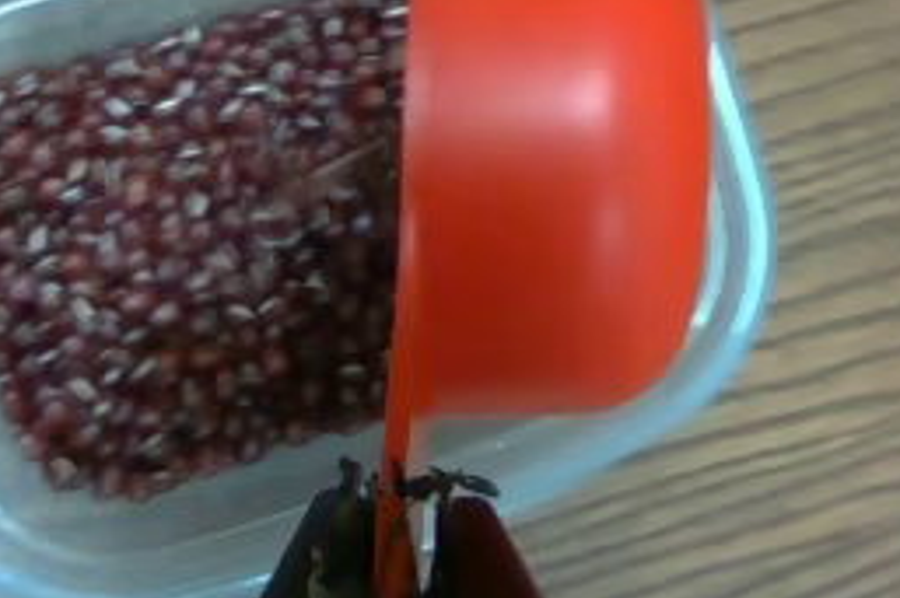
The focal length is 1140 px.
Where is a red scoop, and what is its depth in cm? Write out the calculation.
Location: (548, 176)
Edge pixels: (403, 138), (711, 151)
Span in pixels = sqrt((711 - 403)^2 + (151 - 138)^2) = 308 px
Real span ≈ 2.9 cm
Depth = focal length * real span / span in pixels = 1140 * 2.9 / 308 = 10.7 cm
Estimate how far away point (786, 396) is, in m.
0.285
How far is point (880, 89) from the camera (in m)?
0.303
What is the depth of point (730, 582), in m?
0.276
